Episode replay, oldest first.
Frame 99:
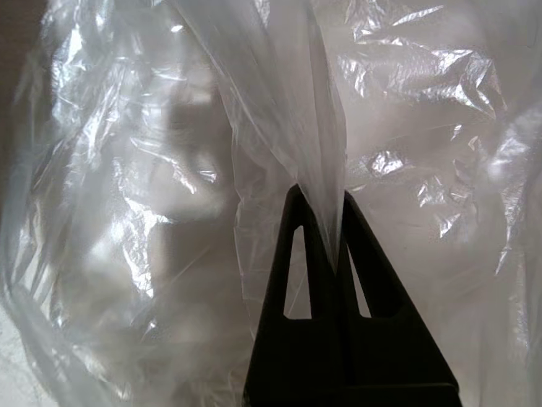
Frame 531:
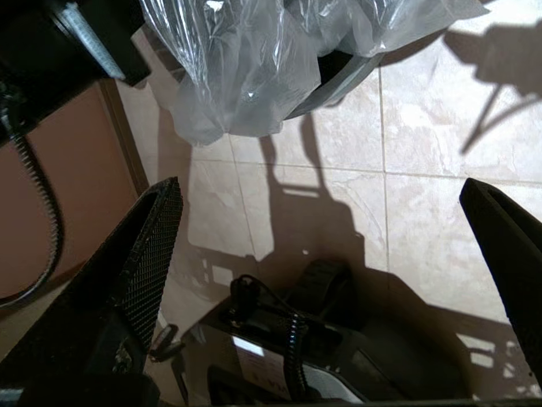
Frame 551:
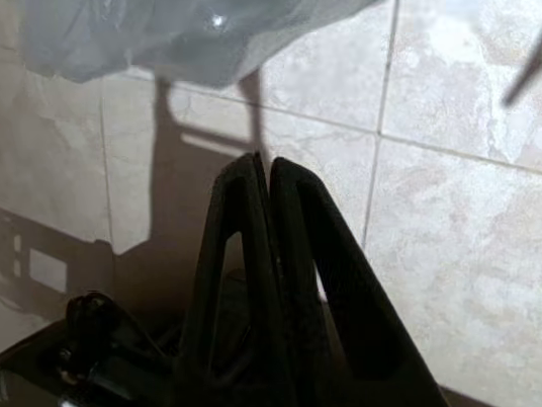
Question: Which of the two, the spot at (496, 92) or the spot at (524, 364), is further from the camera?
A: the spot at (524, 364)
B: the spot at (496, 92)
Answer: A

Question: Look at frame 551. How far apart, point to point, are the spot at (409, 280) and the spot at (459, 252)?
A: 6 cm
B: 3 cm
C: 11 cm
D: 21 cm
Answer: A

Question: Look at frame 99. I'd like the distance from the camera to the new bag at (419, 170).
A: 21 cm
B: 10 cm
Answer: A

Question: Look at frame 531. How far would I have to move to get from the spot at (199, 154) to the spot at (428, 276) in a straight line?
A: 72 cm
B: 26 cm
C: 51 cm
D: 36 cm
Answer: C

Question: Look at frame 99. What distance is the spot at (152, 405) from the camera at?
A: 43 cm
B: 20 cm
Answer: B

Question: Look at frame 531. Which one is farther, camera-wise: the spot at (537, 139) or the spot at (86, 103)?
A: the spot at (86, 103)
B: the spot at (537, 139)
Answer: A

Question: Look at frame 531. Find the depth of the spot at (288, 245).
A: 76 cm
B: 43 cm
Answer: A

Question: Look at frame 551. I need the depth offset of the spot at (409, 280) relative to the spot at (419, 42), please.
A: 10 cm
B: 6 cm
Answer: A

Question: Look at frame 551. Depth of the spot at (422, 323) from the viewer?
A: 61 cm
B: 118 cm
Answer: A

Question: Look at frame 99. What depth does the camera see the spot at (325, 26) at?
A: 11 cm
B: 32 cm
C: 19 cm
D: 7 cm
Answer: C

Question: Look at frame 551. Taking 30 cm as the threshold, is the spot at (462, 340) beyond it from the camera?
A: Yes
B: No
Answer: A

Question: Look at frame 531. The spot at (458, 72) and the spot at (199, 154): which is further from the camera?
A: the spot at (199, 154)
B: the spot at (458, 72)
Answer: A

